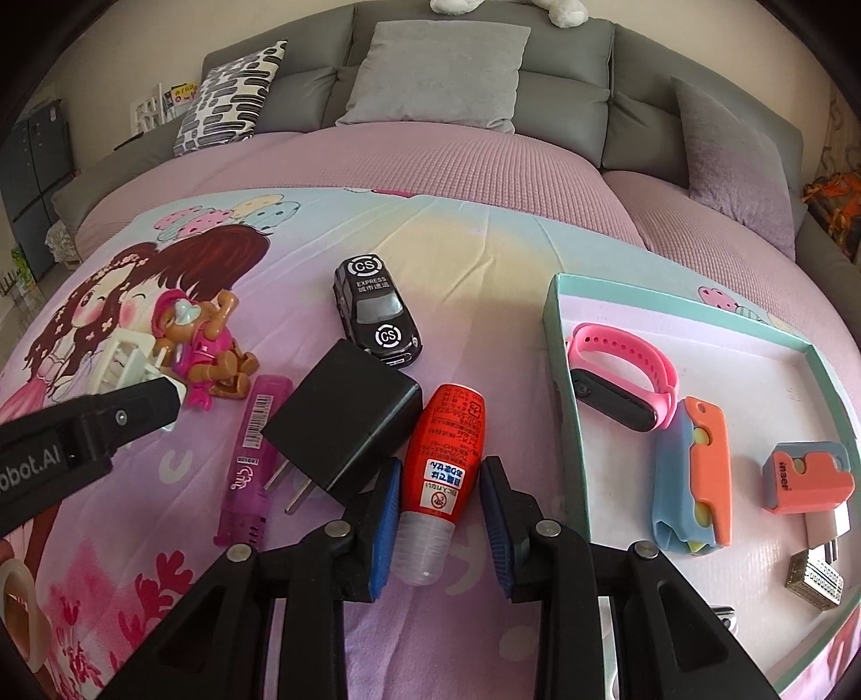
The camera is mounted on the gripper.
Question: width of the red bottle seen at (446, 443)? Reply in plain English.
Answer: Around 1.0 in across.

